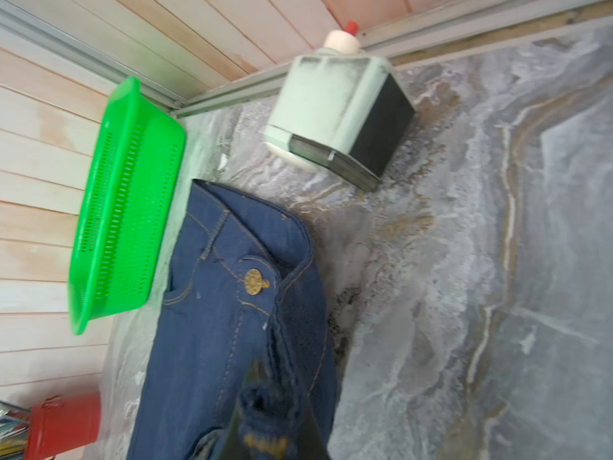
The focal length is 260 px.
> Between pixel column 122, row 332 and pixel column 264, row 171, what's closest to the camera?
pixel column 264, row 171
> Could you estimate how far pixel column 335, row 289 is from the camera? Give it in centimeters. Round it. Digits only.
19
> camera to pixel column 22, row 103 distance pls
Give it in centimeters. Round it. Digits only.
38
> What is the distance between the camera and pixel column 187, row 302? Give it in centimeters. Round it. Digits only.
31
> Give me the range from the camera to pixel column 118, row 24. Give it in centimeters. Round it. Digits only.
34
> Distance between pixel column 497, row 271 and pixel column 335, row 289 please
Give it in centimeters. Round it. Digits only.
9
